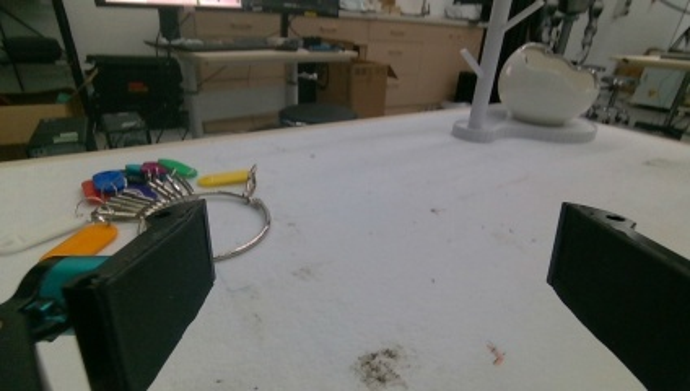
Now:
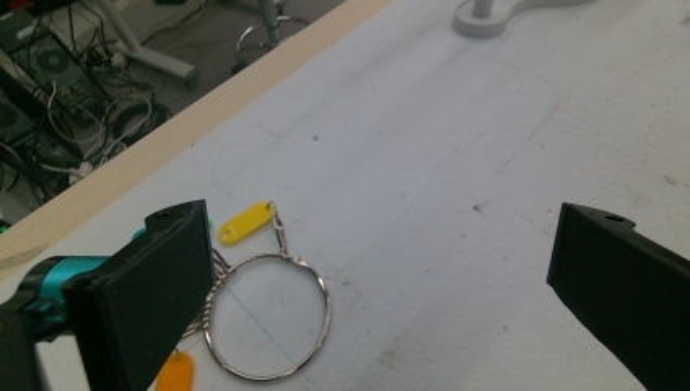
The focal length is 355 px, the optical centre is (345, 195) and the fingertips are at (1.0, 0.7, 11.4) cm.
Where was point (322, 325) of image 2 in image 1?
[251, 239]
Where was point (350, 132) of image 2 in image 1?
[343, 159]
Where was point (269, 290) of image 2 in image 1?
[218, 214]
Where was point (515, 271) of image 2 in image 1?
[455, 249]
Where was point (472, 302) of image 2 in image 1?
[405, 258]
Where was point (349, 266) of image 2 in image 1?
[299, 216]
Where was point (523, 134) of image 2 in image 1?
[490, 185]
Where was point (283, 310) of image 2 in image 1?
[223, 226]
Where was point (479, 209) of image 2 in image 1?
[435, 211]
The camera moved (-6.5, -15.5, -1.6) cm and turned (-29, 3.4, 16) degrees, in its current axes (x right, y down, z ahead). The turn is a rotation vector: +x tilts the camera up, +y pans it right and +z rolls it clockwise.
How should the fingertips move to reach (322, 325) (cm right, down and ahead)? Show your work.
In image 1: (251, 239)
Lens distortion: small
Corrected for the turn = (251, 239) rotated by (29, -3.4, -16) degrees = (213, 84)
Disparity in y = 84 − 325 = -241 px
Pixels from centre = 84 − 195 = -111 px
Depth = (focal length × move down − pixels from centre × move ahead) ÷ disparity = (355 × (-15.5) − (-111) × (-1.6)) ÷ (-241) = (-5502.5 − 177.6) ÷ (-241) = -5680.1 ÷ (-241) = 23.6 cm
Right of the camera = (x − centre x) × depth ÷ focal length = (322 − 345) × 23.6 ÷ 355 = -1.5 cm
Down from the camera = (y − centre y) × depth ÷ focal length = (325 − 195) × 23.6 ÷ 355 = 8.6 cm
From the fingertips = (right, down, depth) − fingertips = (-1.5, 8.6, 23.6) − (1.0, 0.7, 11.4) = (-2.5, 7.9, 12.2) cm
Between the fingers? no
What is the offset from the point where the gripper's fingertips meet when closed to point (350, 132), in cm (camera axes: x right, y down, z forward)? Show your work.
In image 1: (343, 159)
Lens distortion: small
Corrected for the turn = (343, 159) rotated by (29, -3.4, -16) degrees = (278, -43)
Disparity in y = -43 − 132 = -175 px
Pixels from centre = -43 − 195 = -238 px
Depth = (focal length × move down − pixels from centre × move ahead) ÷ disparity = (355 × (-15.5) − (-238) × (-1.6)) ÷ (-175) = (-5502.5 − 380.8) ÷ (-175) = -5883.3 ÷ (-175) = 33.6 cm
Right of the camera = (x − centre x) × depth ÷ focal length = (350 − 345) × 33.6 ÷ 355 = 0.5 cm
Down from the camera = (y − centre y) × depth ÷ focal length = (132 − 195) × 33.6 ÷ 355 = -6.0 cm
From the fingertips = (right, down, depth) − fingertips = (0.5, -6.0, 33.6) − (1.0, 0.7, 11.4) = (-0.5, -6.7, 22.2) cm
Between the fingers? no
